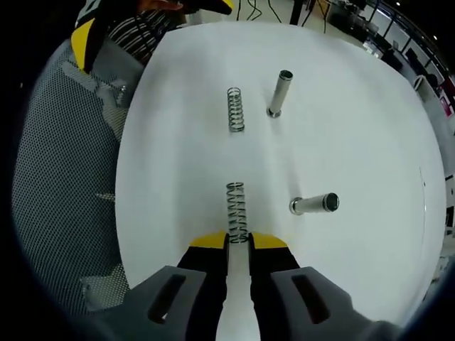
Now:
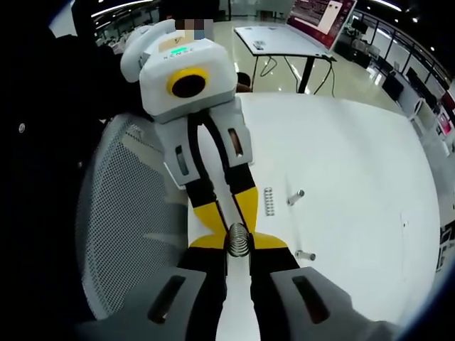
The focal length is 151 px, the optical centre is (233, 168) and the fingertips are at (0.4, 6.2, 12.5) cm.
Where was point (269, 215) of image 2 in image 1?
[237, 130]
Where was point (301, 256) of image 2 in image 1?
[302, 206]
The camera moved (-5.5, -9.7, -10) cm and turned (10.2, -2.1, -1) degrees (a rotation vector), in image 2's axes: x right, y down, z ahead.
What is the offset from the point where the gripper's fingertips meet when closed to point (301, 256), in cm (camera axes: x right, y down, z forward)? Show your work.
Match in image 1: (302, 206)
Lens distortion: too large to triangulate
Depth by eye ≈ 20.2 cm
Right of the camera ≈ 11.3 cm
Down from the camera ≈ 14.5 cm
Offset = (right, down, depth) − fingertips = (11.3, 14.5, 20.2) − (0.4, 6.2, 12.5) = (10.9, 8.3, 7.7) cm
Between the fingers? no
